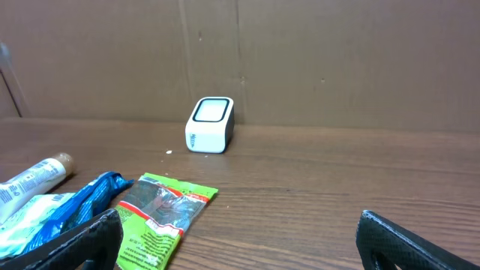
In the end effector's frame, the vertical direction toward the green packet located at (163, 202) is down.
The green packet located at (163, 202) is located 30 centimetres from the end effector's fingertips.
